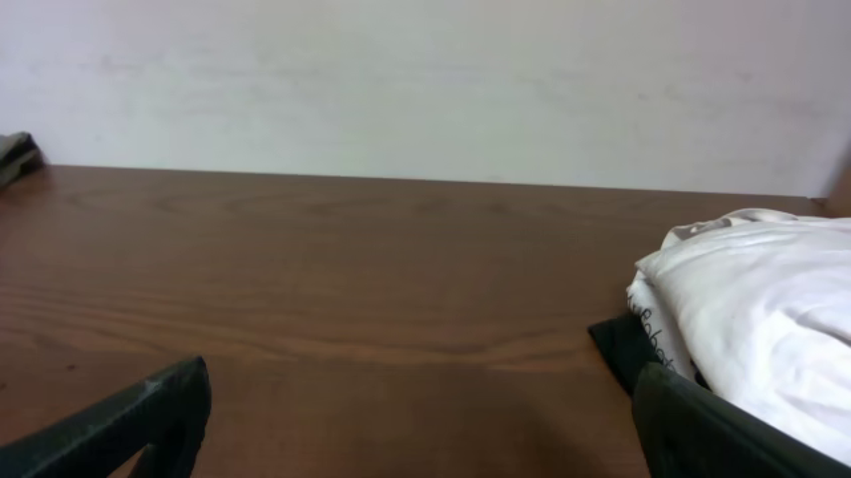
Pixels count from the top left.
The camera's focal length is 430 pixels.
Q: Relative to the hand, does the cloth at (751,280) fall on the left or right?
A) right
B) left
A: A
Q: The cloth at (751,280) — depth?
A) 13.1 centimetres
B) 23.5 centimetres
A: B
